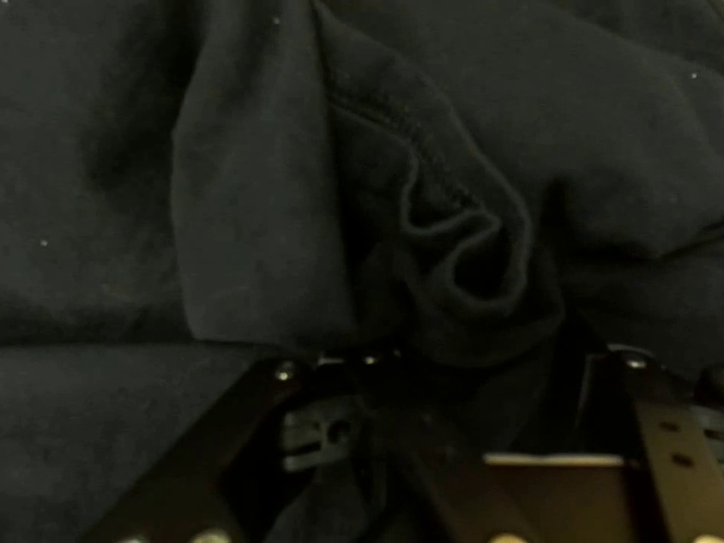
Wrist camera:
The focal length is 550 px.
the surface at (624, 495) depth estimate ... 3.4 inches
the surface at (363, 84) depth estimate ... 5.9 inches
the surface at (470, 509) depth estimate ... 2.9 inches
the surface at (38, 446) depth estimate ... 6.2 inches
